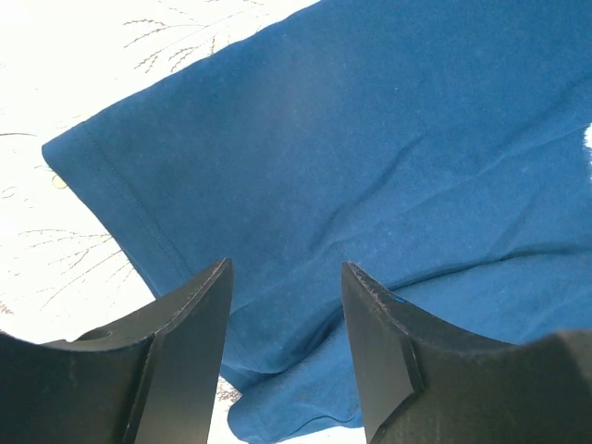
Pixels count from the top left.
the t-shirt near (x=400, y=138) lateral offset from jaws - right 0.061m
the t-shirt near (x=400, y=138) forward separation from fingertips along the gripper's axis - 0.080m
